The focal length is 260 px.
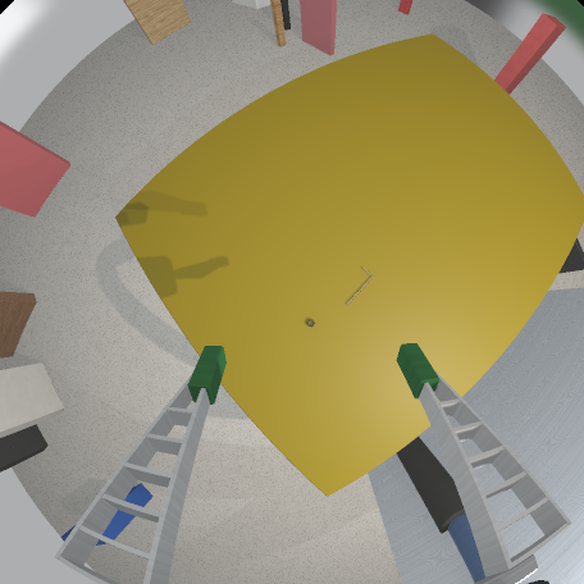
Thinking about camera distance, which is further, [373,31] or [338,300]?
[373,31]

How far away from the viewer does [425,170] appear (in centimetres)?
35.1

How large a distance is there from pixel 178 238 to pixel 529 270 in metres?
0.610

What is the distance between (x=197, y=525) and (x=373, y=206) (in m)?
2.002

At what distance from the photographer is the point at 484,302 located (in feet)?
1.082

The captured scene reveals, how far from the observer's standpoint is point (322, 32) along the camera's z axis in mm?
1098

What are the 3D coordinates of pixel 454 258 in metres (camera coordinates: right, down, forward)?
(0.248, -0.055, 0.339)

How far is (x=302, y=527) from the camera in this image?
108.6 centimetres

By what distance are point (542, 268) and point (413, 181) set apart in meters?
0.310

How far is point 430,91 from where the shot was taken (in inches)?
14.16

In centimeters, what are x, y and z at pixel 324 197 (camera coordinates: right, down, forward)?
(4.8, -13.9, 36.0)

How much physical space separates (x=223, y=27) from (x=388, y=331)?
109.05 inches

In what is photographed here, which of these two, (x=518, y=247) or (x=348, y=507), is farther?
(x=348, y=507)

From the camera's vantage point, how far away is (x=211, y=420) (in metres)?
1.172

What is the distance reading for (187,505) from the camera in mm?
1148

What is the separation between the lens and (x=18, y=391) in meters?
0.946
